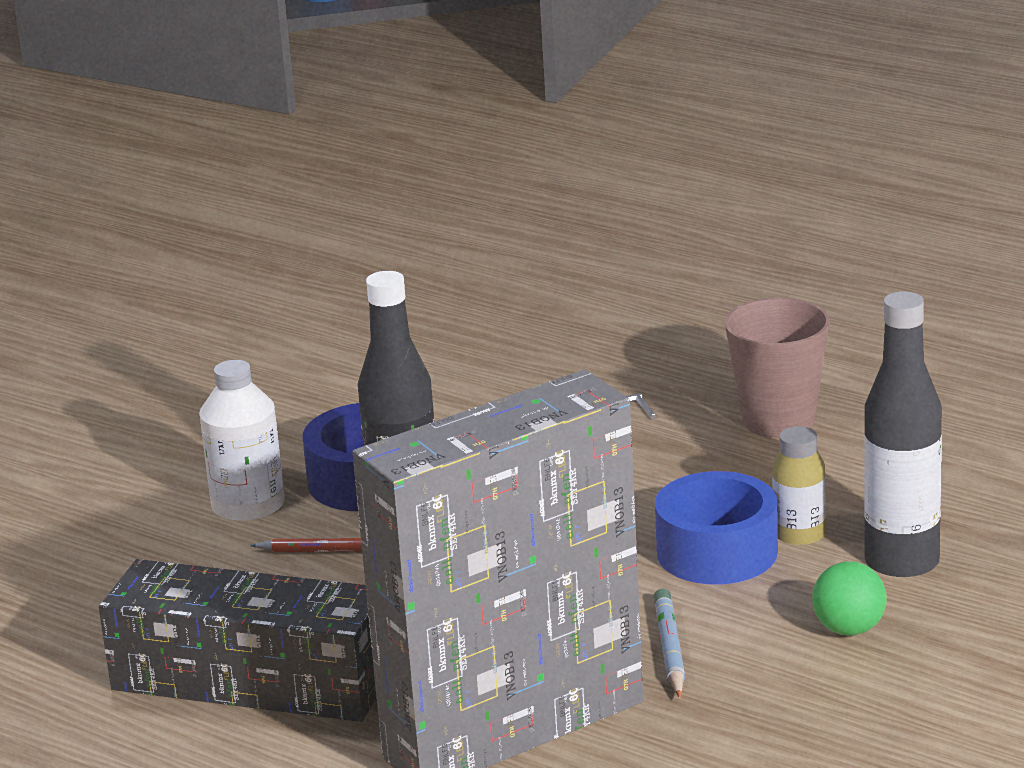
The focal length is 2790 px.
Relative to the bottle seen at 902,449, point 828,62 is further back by 1.0 m.
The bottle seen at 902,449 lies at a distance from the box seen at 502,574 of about 0.4 m.
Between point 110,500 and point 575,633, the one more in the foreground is point 575,633.
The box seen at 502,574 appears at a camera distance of 2.0 m.
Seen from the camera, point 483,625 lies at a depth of 2.0 m.
